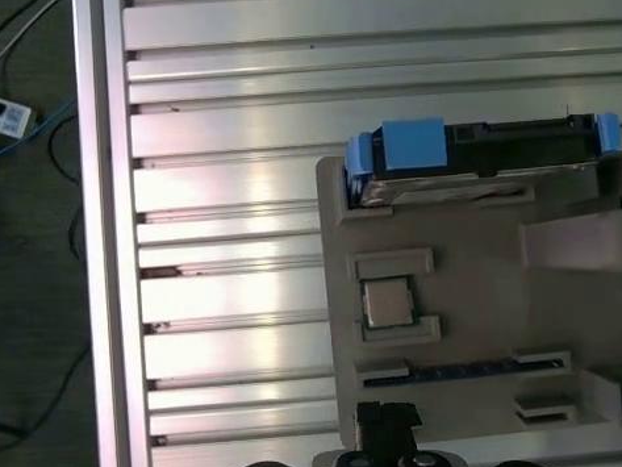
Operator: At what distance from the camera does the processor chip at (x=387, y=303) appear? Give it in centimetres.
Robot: 35.9 cm.
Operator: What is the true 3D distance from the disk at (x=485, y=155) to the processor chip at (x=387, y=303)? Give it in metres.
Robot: 0.162 m.
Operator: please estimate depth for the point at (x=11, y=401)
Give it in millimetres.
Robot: 1236 mm.
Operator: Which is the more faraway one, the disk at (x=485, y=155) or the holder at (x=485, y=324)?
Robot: The holder.
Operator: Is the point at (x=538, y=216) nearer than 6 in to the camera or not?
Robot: No.
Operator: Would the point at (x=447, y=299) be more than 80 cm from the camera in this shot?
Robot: No.
